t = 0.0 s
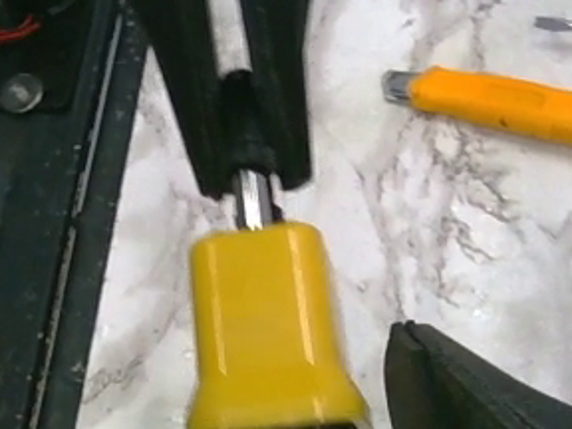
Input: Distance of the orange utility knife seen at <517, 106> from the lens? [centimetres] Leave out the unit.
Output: 43.8
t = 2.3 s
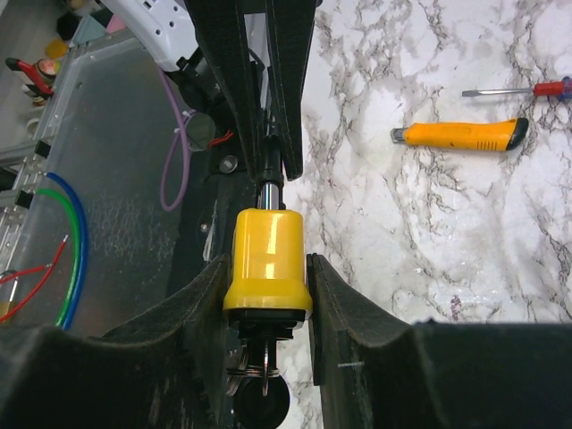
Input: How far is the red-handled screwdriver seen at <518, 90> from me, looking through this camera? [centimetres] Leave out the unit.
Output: 39.9
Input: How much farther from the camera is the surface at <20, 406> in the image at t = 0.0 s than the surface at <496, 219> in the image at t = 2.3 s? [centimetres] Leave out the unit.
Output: 6.3
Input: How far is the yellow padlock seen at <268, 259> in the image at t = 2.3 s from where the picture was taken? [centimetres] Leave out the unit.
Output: 10.9
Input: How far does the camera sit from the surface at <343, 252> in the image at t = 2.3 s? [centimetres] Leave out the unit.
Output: 41.4
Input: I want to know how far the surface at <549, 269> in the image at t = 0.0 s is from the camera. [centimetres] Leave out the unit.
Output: 41.9
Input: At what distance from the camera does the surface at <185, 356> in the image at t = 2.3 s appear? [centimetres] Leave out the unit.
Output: 7.4
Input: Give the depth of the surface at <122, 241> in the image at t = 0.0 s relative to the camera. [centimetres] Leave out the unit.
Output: 45.9
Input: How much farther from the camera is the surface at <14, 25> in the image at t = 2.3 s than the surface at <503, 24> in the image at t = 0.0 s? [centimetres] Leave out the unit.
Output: 174.3
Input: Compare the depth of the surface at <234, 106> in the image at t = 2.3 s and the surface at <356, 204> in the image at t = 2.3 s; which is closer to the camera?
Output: surface at <234, 106> in the image at t = 2.3 s
